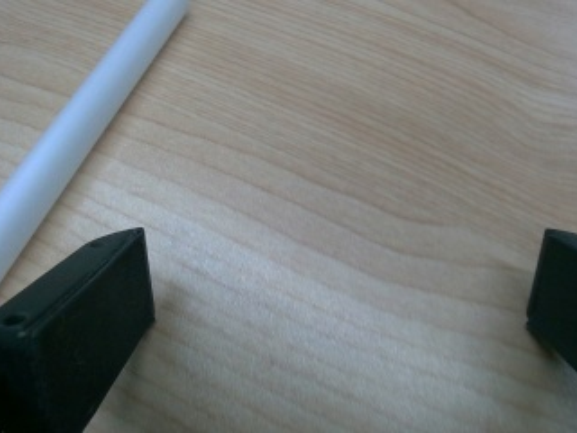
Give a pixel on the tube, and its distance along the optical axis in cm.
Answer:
(47, 154), 11.6 cm

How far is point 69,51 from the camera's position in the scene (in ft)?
0.470

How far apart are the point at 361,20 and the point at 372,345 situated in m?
0.114

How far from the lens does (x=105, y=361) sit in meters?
0.071

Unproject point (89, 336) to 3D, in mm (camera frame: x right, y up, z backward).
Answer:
(-33, -20, -67)

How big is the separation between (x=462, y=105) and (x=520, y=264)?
54mm

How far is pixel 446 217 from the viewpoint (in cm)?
10.8

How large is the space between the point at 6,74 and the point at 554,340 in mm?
181

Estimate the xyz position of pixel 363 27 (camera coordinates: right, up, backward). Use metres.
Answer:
(0.027, 0.069, -0.141)

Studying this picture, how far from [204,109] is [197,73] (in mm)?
16

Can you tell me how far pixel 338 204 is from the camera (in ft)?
0.366

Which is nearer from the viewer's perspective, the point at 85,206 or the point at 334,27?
the point at 85,206

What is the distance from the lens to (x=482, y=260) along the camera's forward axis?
0.102m

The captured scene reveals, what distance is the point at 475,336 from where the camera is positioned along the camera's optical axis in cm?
9.4

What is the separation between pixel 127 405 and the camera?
92mm

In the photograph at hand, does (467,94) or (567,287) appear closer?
(567,287)

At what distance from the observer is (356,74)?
0.132 m

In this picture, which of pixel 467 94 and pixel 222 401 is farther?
pixel 467 94
